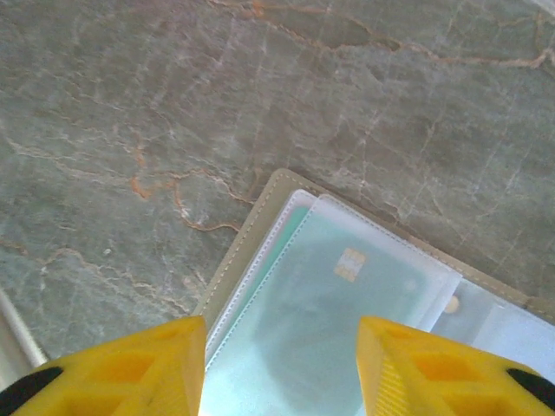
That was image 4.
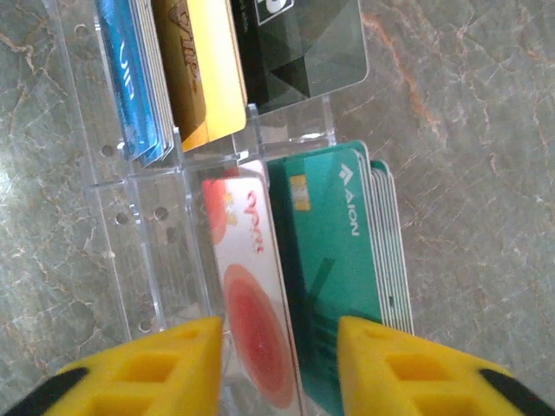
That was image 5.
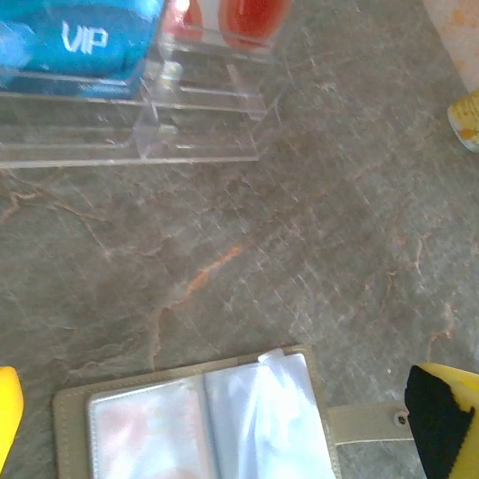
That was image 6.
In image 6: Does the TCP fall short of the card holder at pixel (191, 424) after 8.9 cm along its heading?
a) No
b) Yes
a)
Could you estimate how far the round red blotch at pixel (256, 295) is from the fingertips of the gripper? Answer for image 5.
2.1 cm.
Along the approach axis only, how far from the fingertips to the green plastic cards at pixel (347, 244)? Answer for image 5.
0.8 cm.
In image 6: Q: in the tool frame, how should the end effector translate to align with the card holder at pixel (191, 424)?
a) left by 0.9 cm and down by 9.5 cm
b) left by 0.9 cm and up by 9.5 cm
a)
